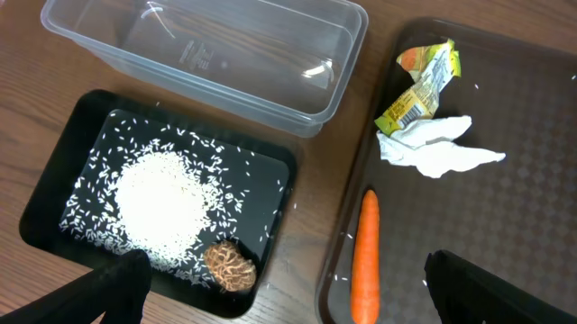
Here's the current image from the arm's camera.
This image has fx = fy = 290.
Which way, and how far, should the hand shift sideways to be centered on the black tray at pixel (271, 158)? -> left: 23mm
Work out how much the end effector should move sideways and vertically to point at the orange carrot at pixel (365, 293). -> right: 78mm, down: 183mm
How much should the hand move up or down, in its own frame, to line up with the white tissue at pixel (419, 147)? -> down: 56mm
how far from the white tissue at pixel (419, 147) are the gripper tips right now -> approximately 277mm
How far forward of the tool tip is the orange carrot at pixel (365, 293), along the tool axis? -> approximately 141mm
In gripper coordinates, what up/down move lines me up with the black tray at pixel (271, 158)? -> down: 82mm
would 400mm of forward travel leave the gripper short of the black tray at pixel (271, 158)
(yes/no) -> no
